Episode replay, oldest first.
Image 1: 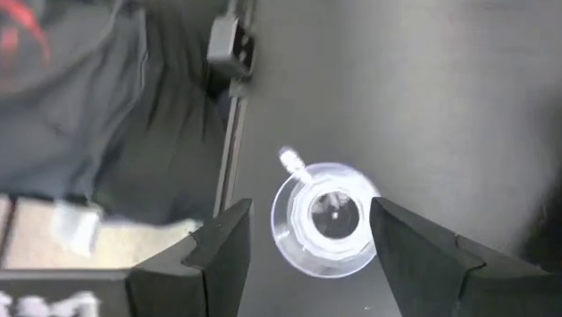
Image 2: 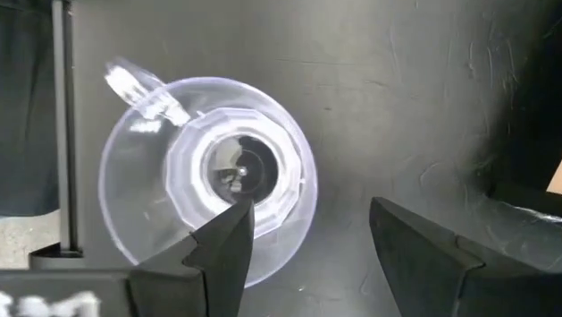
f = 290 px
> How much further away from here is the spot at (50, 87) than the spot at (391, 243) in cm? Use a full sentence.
The extra depth of the spot at (50, 87) over the spot at (391, 243) is 33.6 cm.
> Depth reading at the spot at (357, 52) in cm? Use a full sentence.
The spot at (357, 52) lies at roughly 17.4 cm from the camera.
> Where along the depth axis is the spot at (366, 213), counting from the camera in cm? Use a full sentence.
The distance from the camera to the spot at (366, 213) is 17.7 cm.
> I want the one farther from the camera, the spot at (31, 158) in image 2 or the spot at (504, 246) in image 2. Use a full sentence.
Between the spot at (31, 158) in image 2 and the spot at (504, 246) in image 2, the greater distance from the camera belongs to the spot at (31, 158) in image 2.
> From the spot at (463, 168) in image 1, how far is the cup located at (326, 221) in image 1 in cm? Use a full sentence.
The real-world distance between the spot at (463, 168) in image 1 and the cup located at (326, 221) in image 1 is approximately 12.5 cm.
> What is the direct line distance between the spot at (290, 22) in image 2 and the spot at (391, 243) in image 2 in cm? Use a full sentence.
The spot at (290, 22) in image 2 and the spot at (391, 243) in image 2 sit about 14.2 cm from each other.
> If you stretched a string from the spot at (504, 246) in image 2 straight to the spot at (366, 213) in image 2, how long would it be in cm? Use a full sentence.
As the crow flies, the spot at (504, 246) in image 2 to the spot at (366, 213) in image 2 is 8.5 cm.
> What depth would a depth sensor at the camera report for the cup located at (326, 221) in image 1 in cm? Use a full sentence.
The cup located at (326, 221) in image 1 appears at a camera distance of 26.6 cm.
